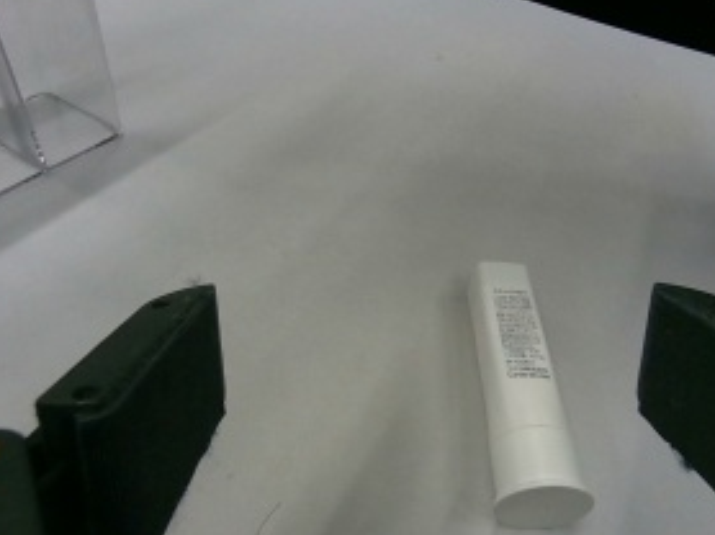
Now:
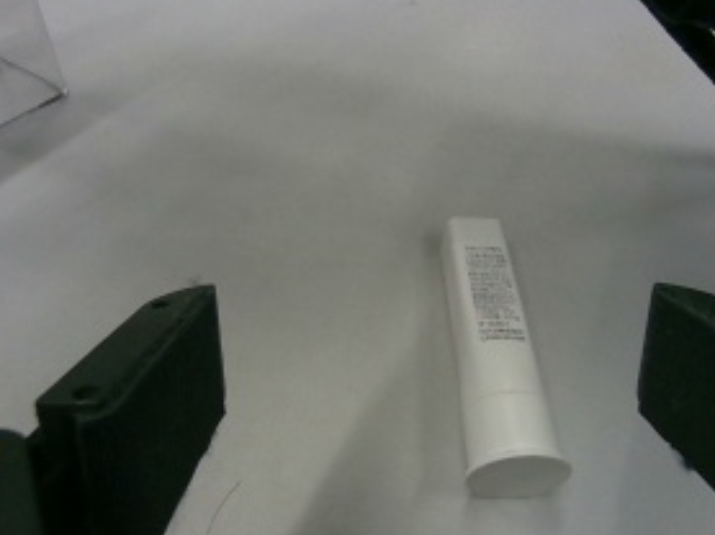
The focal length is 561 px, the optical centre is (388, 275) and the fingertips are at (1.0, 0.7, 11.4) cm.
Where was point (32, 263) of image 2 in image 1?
[88, 290]
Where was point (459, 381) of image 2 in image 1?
[487, 415]
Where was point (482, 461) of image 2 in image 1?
[509, 490]
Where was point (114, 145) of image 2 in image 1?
[165, 183]
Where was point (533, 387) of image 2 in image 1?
[558, 421]
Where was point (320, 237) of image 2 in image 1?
[354, 276]
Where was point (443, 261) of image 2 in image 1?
[471, 304]
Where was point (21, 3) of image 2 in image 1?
[88, 49]
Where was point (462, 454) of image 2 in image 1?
[489, 483]
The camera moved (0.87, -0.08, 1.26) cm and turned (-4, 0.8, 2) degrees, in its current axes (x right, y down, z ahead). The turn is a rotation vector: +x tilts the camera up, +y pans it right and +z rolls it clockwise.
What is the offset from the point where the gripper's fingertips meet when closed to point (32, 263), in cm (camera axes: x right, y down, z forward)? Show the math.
In image 1: (88, 290)
Lens distortion: small
With the camera's turn undone = (88, 290) rotated by (4, -0.8, -2) degrees = (78, 261)
Parallax in x = 78 − 32 = 46 px
Pixels from centre = 78 − 388 = -310 px
Depth = (focal length × move right − pixels from centre × move ahead) / parallax = (561 × 0.87 − (-310) × 1.26) / 46 = (488.07 − (-390.6)) / 46 = 878.67 / 46 = 19.1 cm
Right of the camera ≈ -12.3 cm
Down from the camera ≈ -0.4 cm
From the fingertips = (right, down, depth) − fingertips = (-12.3, -0.4, 19.1) − (1.0, 0.7, 11.4) = (-13.3, -1.1, 7.7) cm
Would the fingertips close on that exact spot? no
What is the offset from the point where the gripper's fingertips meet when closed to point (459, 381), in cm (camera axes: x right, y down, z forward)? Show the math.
In image 1: (487, 415)
Lens distortion: small
With the camera's turn undone = (487, 415) rotated by (4, -0.8, -2) degrees = (482, 370)
Parallax in x = 482 − 459 = 23 px
Pixels from centre = 482 − 388 = 94 px
Depth = (focal length × move right − pixels from centre × move ahead) / parallax = (561 × 0.87 − 94 × 1.26) / 23 = (488.07 − 118.44) / 23 = 369.63 / 23 = 16.1 cm
Right of the camera = (x − centre x) × depth / focal length = (459 − 388) × 16.1 / 561 = 2.0 cm
Down from the camera = (y − centre y) × depth / focal length = (381 − 275) × 16.1 / 561 = 3.0 cm
From the fingertips = (right, down, depth) − fingertips = (2.0, 3.0, 16.1) − (1.0, 0.7, 11.4) = (1.0, 2.3, 4.7) cm
Would the fingertips close on that exact spot? no
